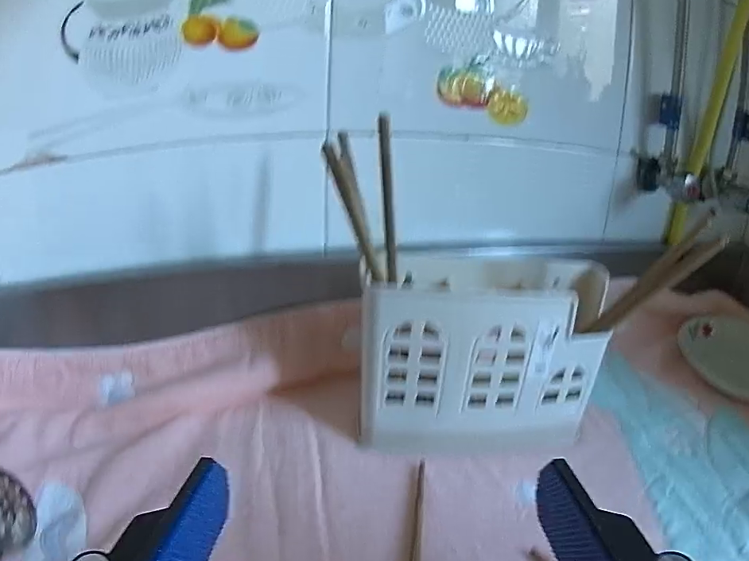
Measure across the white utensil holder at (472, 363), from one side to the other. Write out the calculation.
Physical size: about 15.3 cm
Opposite edges: (484, 452), (487, 258)
Size in the image = sqrt((487 - 484)^2 + (452 - 258)^2) = 194 px
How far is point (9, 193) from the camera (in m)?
0.329
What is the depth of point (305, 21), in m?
0.343
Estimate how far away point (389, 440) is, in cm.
37.7
